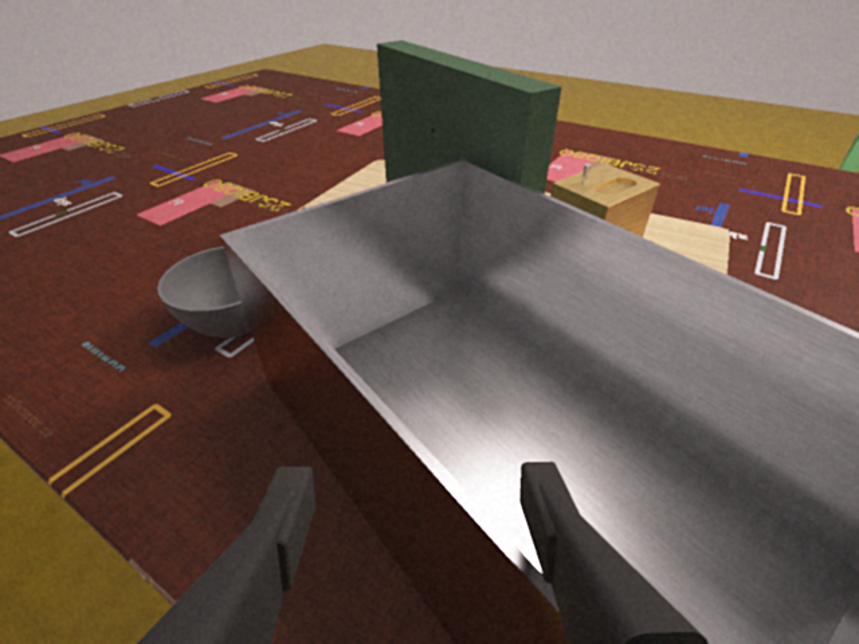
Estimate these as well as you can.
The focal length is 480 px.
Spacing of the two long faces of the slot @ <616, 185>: 0.02 metres
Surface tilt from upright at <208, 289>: 32 deg
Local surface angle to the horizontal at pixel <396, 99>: 90 deg
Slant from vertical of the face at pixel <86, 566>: 90 deg
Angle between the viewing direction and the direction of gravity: 50 deg
